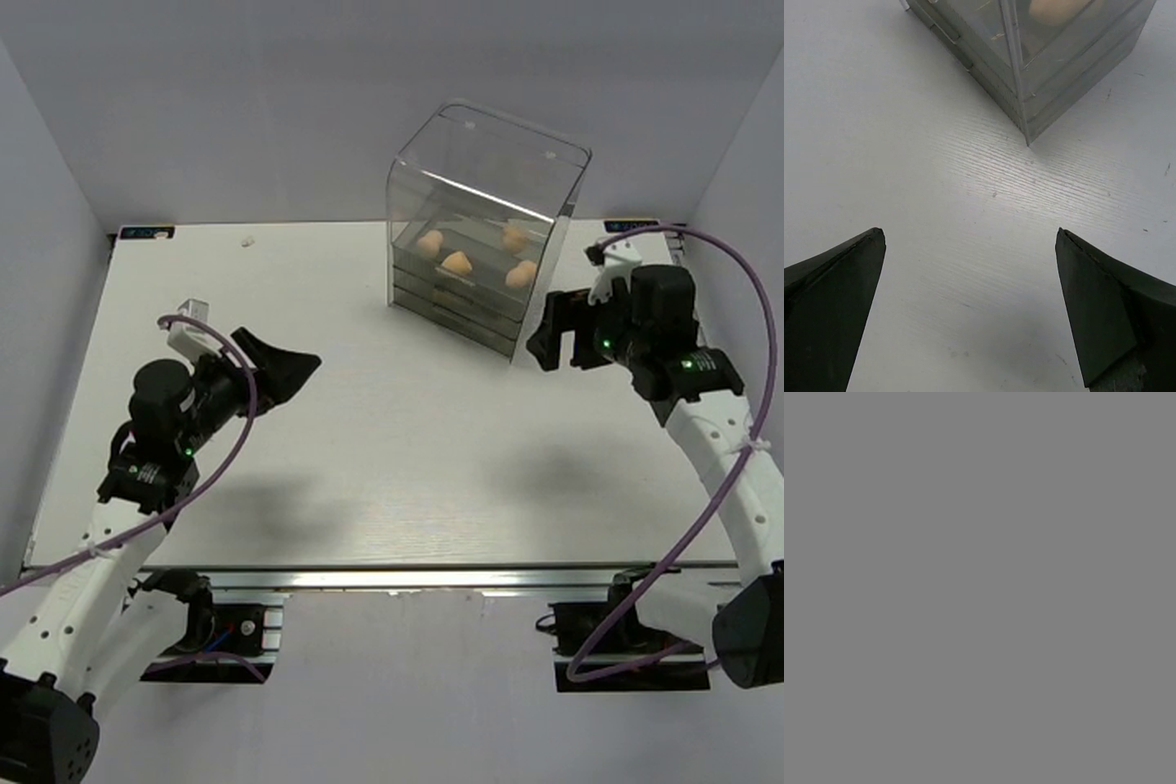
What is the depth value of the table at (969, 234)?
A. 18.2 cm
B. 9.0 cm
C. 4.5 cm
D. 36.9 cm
D
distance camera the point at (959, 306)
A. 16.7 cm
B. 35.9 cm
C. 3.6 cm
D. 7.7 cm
B
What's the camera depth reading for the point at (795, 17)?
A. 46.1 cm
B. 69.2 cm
A
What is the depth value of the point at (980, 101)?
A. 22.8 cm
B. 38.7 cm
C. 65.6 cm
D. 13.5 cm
B
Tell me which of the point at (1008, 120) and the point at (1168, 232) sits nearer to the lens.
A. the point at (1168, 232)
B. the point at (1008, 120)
A
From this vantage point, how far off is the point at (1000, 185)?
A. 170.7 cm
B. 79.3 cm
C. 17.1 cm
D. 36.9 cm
D
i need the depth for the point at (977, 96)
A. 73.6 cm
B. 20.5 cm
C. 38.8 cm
C
